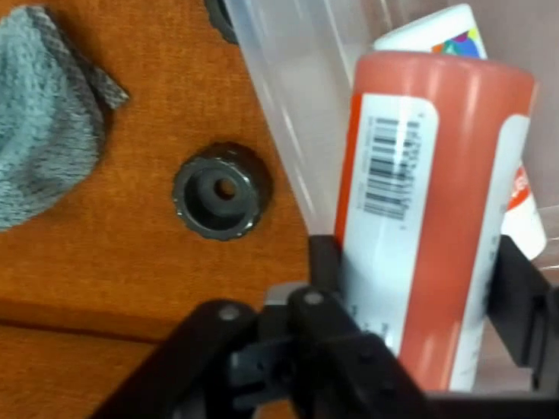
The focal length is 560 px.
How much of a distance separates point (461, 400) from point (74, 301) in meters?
0.430

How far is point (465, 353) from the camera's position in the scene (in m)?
0.149

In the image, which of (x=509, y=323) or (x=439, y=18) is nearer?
(x=509, y=323)

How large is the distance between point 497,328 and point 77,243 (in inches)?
14.45

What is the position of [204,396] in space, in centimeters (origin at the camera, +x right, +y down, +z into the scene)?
(-1.3, 3.3, 9.9)

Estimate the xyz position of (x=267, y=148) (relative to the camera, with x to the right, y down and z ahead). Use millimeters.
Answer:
(-8, -41, 377)

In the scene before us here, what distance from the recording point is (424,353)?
147 millimetres

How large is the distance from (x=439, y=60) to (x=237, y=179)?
24.5 centimetres

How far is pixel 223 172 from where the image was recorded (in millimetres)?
366

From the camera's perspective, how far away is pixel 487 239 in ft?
0.466

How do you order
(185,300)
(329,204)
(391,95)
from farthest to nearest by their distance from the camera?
(185,300)
(329,204)
(391,95)

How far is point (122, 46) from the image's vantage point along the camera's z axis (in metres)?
0.371

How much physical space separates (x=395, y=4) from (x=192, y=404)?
0.271m

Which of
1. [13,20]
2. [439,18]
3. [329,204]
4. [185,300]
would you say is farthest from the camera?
[185,300]

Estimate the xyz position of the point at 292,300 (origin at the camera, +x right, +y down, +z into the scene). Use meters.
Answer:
(0.003, 0.020, 0.124)

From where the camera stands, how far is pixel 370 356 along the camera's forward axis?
0.097m

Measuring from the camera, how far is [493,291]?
0.501 ft

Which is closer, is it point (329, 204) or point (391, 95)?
point (391, 95)

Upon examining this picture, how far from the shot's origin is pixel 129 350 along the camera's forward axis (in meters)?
0.443

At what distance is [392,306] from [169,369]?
67 mm

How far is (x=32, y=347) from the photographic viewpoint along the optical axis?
444mm

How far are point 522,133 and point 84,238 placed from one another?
0.373 metres
